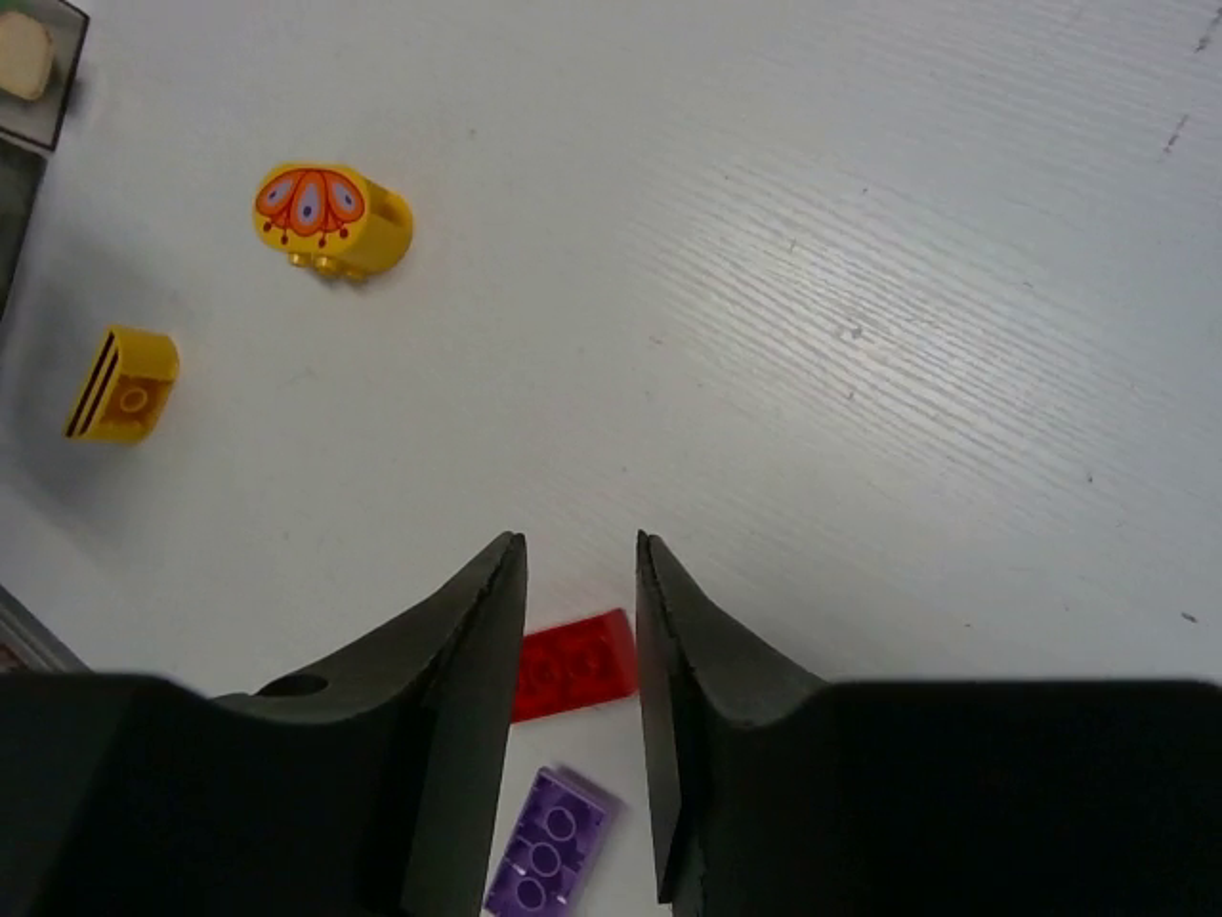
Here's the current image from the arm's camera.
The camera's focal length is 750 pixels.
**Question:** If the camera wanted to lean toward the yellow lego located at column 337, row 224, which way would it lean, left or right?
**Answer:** Left

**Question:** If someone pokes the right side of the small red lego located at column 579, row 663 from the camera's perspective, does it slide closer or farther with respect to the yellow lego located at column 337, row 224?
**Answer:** Closer

